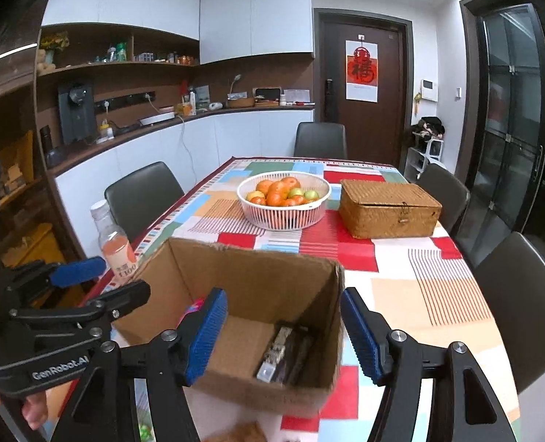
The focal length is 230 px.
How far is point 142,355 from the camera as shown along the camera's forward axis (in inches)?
2.57

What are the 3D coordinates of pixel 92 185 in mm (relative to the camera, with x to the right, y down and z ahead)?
(-836, -174, 795)

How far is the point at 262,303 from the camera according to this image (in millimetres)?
301

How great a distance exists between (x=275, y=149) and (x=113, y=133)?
1.35 m

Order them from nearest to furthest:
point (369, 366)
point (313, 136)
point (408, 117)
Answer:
1. point (369, 366)
2. point (313, 136)
3. point (408, 117)

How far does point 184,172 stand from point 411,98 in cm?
215.7

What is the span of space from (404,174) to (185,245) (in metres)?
2.37

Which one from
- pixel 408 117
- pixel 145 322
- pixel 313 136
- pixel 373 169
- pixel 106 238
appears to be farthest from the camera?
pixel 408 117

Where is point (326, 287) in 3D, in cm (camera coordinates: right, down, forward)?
(6.4, 7.9, 25.6)

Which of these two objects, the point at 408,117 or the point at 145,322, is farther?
the point at 408,117

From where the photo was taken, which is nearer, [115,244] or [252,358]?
[252,358]

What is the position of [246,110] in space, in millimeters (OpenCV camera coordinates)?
(-235, -979, 1818)

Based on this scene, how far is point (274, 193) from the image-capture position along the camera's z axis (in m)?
0.56

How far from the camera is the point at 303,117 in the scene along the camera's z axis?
176.3 cm

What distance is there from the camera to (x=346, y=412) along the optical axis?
19.6 centimetres

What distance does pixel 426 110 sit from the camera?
1669 mm

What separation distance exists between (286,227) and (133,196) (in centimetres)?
66.9

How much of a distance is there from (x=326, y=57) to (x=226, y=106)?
113.4 centimetres

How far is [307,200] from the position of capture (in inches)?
23.51

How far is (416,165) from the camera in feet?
5.98

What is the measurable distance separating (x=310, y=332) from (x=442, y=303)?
0.27m

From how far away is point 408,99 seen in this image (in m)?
1.68

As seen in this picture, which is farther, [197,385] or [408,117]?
[408,117]
